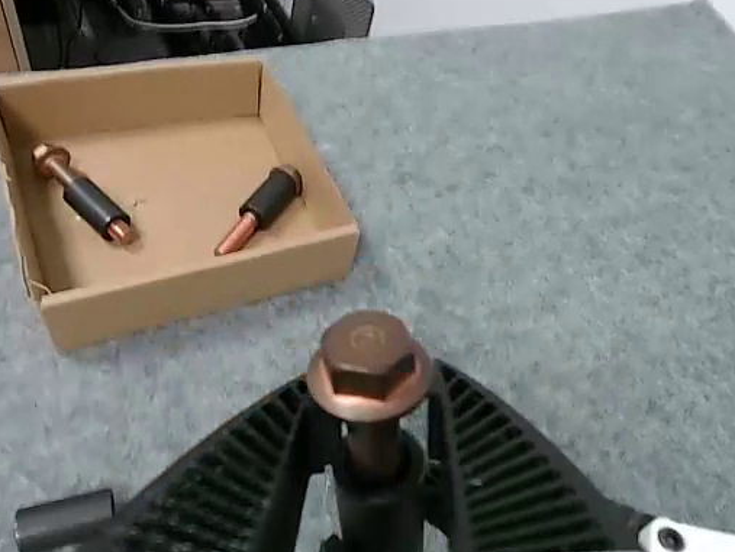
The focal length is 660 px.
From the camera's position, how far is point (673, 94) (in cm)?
53.4

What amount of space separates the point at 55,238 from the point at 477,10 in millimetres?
629

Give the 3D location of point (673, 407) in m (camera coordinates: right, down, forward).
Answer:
(0.162, 0.070, 0.351)

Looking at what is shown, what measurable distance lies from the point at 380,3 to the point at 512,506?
3.246 feet

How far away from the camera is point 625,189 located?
45.7 cm

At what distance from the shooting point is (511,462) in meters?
0.098

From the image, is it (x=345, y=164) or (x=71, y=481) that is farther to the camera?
(x=345, y=164)

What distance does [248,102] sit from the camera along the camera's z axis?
1.369 feet

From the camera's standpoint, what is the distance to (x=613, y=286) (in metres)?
0.402

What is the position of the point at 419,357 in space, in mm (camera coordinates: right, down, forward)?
(9, 14, 116)

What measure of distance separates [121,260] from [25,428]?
103 millimetres

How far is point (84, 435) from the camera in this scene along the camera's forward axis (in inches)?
11.85

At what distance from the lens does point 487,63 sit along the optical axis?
0.536 meters

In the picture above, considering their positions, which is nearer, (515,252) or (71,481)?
(71,481)

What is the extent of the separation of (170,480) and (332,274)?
263mm

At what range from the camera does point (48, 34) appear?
1.413 meters

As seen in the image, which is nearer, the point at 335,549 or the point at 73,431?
the point at 335,549
